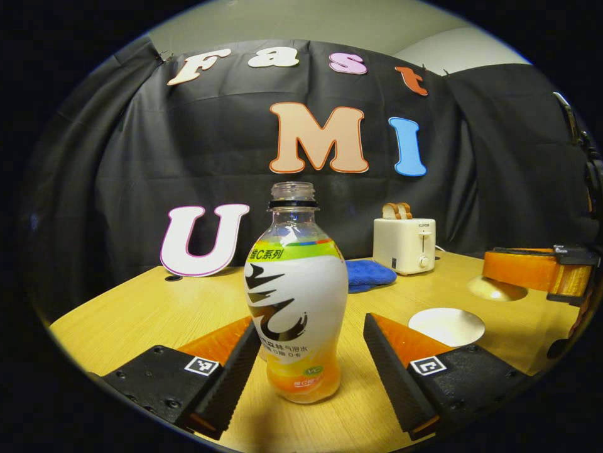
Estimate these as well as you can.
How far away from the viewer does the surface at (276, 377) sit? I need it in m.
Roughly 0.110 m.
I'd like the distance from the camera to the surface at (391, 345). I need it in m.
I'd estimate 0.086 m.
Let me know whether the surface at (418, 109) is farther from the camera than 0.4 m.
yes
